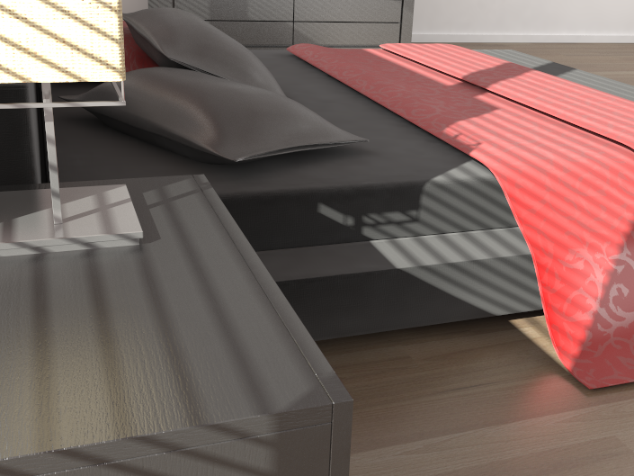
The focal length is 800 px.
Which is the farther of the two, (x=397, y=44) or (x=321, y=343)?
(x=397, y=44)

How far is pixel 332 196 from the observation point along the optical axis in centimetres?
166

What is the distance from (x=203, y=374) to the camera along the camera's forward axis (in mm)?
755

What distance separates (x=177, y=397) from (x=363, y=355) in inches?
37.2

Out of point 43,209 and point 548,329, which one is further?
point 548,329

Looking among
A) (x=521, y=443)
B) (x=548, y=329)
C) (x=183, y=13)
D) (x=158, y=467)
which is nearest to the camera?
(x=158, y=467)

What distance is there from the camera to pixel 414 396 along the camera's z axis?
1.50 meters

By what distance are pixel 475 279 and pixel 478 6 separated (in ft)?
16.3

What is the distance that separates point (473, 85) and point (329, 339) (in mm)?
1306

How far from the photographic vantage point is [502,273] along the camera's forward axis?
1664 mm

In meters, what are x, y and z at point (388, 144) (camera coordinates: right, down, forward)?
(0.18, -0.24, 2.01)

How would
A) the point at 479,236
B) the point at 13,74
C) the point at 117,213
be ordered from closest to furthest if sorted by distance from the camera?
the point at 13,74, the point at 117,213, the point at 479,236

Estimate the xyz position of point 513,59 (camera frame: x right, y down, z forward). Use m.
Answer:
(0.86, -0.78, 3.43)

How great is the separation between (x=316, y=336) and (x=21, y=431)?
3.09ft

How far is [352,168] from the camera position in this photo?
1.80m

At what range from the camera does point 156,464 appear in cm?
68

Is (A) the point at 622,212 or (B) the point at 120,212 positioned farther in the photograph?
(A) the point at 622,212

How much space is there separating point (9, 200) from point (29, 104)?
0.22 m

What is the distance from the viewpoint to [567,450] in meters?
1.35

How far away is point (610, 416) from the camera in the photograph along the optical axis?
1.45m

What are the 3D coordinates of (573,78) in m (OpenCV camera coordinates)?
(1.00, -0.62, 3.04)

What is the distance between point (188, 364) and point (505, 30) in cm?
602

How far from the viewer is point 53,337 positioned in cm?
81
